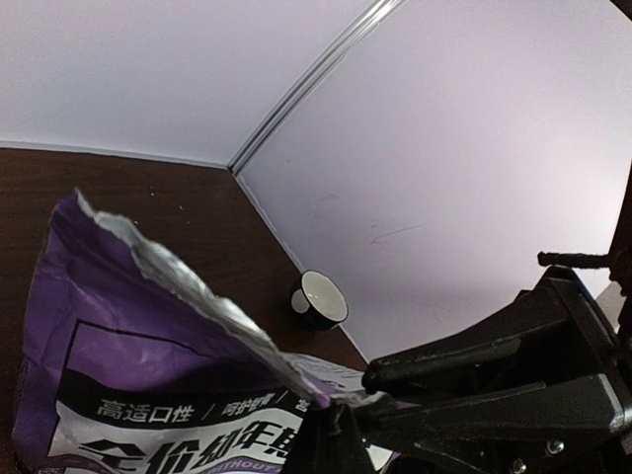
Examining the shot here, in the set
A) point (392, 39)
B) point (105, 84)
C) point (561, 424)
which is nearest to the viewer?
point (561, 424)

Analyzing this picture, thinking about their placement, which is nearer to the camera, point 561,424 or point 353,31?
point 561,424

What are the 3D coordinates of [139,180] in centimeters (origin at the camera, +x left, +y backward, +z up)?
(32.7, -51.8, 11.9)

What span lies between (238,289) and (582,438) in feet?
1.692

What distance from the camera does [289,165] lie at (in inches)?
30.60

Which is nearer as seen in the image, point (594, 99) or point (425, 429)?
point (425, 429)

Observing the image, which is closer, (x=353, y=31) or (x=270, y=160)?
(x=353, y=31)

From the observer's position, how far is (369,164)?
0.689 metres

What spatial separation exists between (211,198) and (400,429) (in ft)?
2.079

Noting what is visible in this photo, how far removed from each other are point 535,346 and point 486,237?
54.2cm

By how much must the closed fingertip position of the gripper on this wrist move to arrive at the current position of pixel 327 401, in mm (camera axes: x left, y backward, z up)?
(0, 5, 9)

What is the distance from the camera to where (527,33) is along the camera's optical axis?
0.502 meters

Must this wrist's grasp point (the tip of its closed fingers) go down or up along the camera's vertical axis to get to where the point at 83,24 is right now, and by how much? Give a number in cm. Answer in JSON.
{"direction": "up", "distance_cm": 36.3}

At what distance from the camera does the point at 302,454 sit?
6.5cm

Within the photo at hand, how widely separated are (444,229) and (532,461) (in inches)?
22.66

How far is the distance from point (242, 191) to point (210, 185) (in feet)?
0.317

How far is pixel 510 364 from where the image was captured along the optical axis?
114mm

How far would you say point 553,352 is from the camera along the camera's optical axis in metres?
0.107

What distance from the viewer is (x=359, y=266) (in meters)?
0.716

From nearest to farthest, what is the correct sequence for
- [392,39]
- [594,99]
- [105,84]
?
1. [105,84]
2. [594,99]
3. [392,39]

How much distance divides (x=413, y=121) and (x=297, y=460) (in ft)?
2.227

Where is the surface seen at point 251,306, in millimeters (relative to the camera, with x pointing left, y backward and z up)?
(119, -527, -97)

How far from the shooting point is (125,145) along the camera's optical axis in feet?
1.772

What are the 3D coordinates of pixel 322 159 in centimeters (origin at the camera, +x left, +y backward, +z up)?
(0.5, -73.7, 20.0)

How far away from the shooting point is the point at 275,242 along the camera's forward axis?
71.5cm

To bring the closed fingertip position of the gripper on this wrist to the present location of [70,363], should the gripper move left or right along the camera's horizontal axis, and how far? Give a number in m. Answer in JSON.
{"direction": "left", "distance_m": 0.077}

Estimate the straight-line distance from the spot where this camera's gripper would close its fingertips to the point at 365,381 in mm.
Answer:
21
